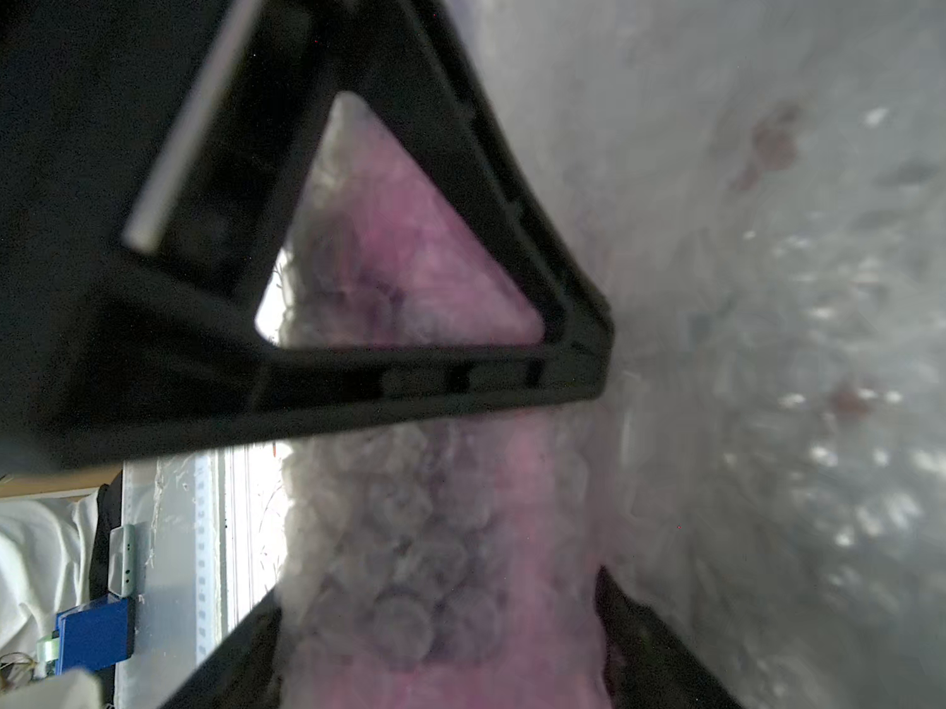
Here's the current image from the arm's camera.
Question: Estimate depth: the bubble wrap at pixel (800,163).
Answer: 7.5 cm

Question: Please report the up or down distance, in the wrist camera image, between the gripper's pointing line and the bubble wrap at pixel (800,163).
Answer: Up by 8.3 cm

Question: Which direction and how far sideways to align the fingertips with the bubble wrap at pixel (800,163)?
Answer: Right by 6.0 cm

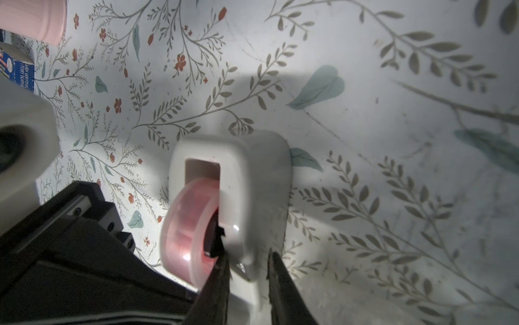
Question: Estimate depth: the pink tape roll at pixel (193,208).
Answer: 8.1 cm

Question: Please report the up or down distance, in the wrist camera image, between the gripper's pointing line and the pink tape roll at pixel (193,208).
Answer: Up by 3.4 cm

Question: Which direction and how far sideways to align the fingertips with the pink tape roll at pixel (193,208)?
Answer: Left by 2.6 cm

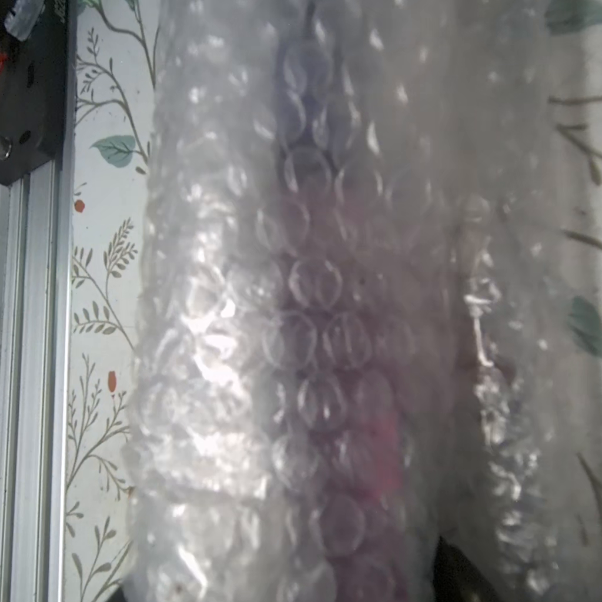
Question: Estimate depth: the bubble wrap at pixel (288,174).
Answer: 7.2 cm

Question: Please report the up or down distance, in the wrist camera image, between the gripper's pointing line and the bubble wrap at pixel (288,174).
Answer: Up by 8.2 cm

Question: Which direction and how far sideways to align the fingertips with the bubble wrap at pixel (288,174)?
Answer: Left by 0.4 cm

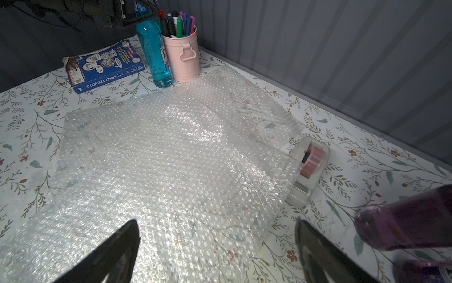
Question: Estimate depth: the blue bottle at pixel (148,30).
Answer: 34.1 cm

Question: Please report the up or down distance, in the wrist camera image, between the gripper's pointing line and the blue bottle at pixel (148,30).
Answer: Up by 13.0 cm

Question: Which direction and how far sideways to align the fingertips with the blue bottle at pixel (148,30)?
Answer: Left by 15.5 cm

